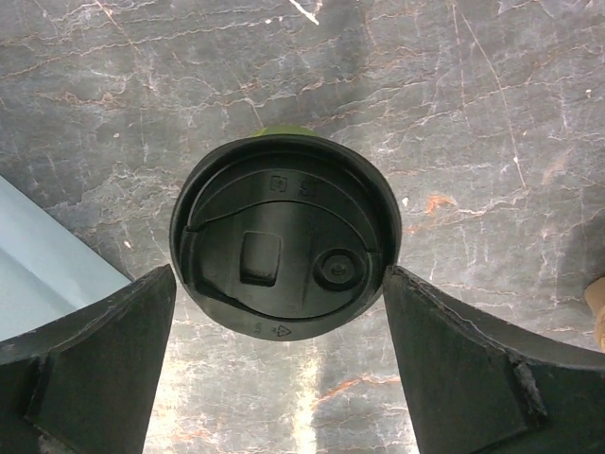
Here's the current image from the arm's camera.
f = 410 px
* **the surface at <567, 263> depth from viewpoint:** 0.296m.
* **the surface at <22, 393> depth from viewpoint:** 0.060m.
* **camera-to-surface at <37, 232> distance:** 0.247m.
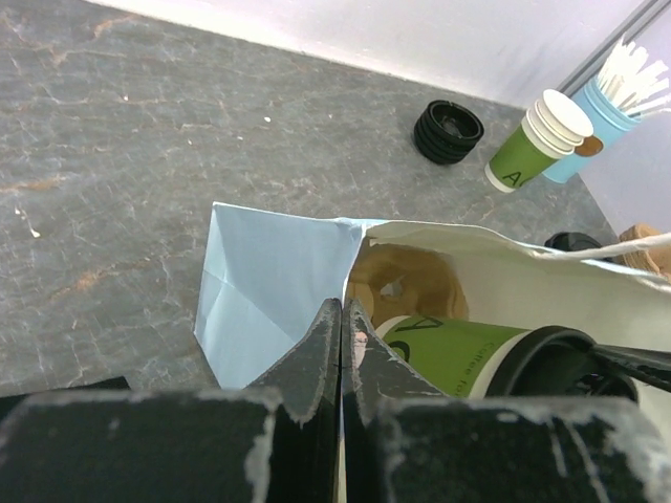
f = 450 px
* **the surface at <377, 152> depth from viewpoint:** 0.620m.
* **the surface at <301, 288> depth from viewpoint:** 0.176m.
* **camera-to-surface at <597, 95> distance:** 0.699m.
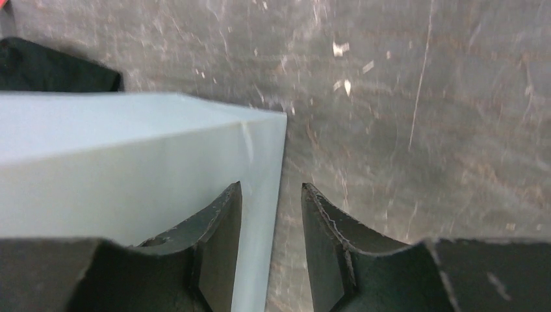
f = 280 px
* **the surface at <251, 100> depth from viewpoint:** 0.222m.
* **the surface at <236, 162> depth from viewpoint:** 0.158m.
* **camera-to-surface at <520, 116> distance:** 0.145m.
